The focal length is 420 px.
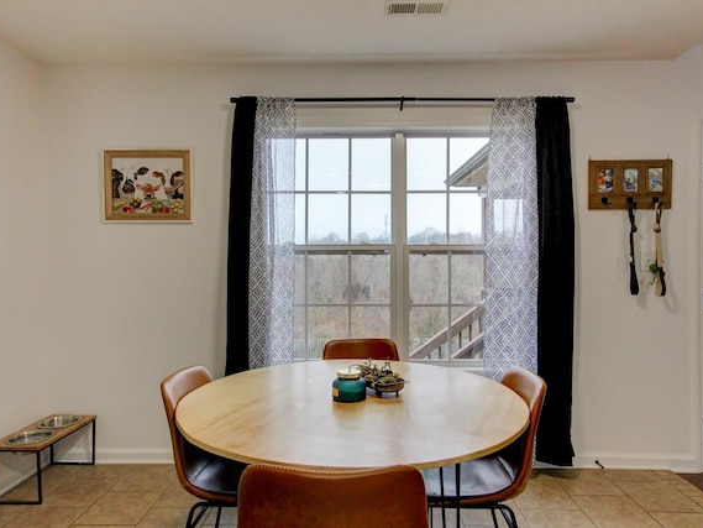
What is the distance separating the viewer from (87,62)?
275 cm

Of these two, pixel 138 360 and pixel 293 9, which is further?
pixel 138 360

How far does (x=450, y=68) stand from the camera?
2.79 meters

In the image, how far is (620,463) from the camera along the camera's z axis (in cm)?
271

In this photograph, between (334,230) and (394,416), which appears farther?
(334,230)

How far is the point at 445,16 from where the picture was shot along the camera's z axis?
88.6 inches

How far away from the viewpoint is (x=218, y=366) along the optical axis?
277cm

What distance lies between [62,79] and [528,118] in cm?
304

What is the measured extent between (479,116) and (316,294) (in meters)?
1.59

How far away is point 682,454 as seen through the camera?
2.71 m

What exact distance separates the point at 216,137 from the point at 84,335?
5.18ft

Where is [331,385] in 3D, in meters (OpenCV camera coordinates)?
(-0.08, 0.51, 1.77)

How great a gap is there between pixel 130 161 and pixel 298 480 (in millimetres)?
2556

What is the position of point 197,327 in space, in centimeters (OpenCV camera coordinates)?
(-102, 41, 278)

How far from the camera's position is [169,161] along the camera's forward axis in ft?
9.07

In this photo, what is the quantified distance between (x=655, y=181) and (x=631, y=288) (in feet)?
2.29

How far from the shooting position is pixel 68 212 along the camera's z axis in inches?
110

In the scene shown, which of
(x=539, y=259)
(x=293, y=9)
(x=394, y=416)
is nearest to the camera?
(x=394, y=416)

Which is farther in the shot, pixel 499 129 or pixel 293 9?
pixel 499 129

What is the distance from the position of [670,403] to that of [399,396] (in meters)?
2.16

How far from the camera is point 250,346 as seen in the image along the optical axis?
264 centimetres

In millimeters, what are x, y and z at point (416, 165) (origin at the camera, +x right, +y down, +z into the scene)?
(445, -675, 2900)

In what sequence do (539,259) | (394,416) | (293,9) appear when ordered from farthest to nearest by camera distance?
(539,259) > (293,9) > (394,416)
